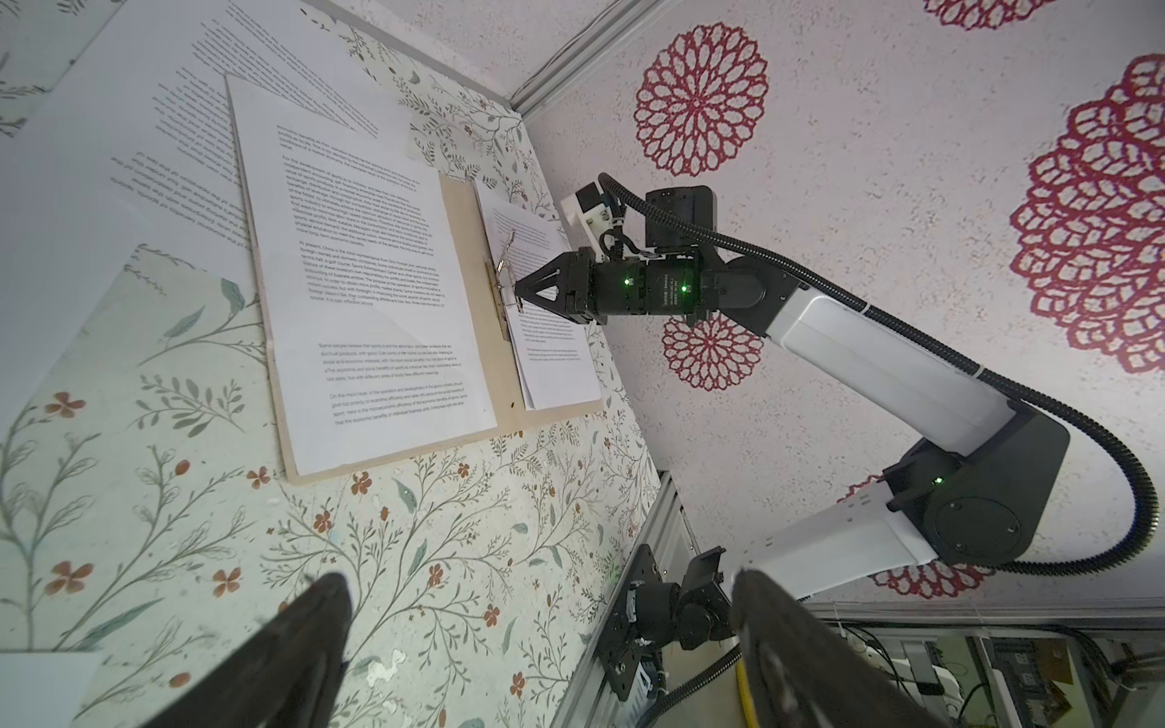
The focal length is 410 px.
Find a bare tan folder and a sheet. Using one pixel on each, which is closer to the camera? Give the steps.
Bare tan folder: pixel (516, 418), depth: about 47.6 cm
Sheet: pixel (361, 286), depth: about 36.0 cm
Compare the depths: 36.0 < 47.6
Answer: sheet
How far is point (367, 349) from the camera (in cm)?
34.6
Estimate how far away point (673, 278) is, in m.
0.417
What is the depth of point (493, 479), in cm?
42.0
